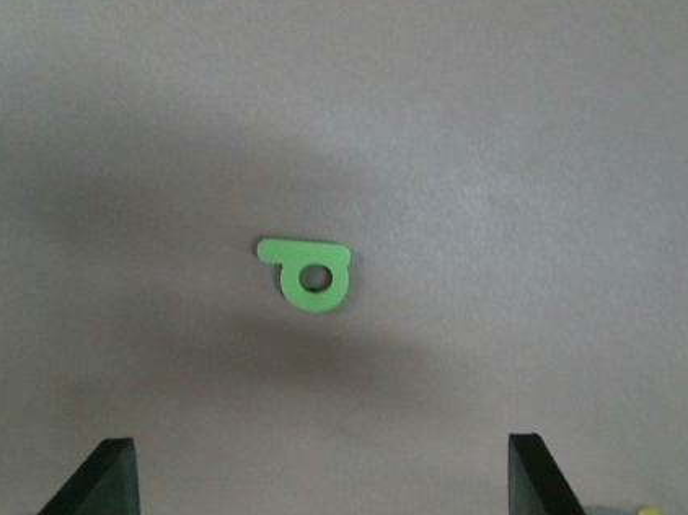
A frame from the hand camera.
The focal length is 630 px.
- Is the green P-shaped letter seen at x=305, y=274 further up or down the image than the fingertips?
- up
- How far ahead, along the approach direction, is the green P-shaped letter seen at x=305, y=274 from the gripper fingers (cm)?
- 6.7 cm
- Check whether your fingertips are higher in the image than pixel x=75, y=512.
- yes
